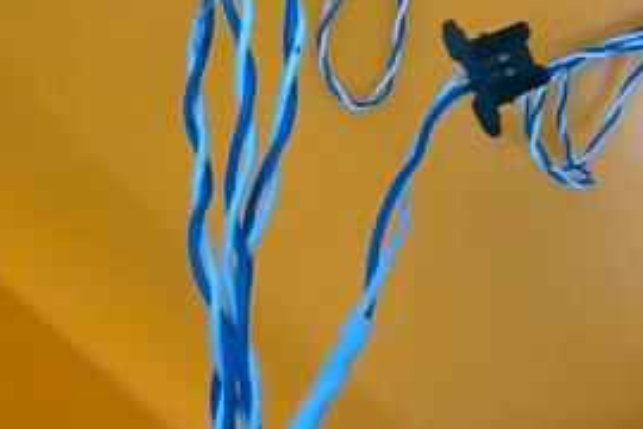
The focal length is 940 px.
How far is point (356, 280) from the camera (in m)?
0.26
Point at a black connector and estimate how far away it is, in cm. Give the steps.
Pixel: (487, 53)
Edges: (468, 81), (531, 54)
Apparent size = sqrt((531 - 468)**2 + (81 - 54)**2) = 69 px
Actual size ~ 1.7 cm
Depth = focal length * actual size / apparent size = 940 * 1.7 / 69 = 23.2 cm
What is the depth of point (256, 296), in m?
0.26
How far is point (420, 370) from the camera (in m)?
0.26
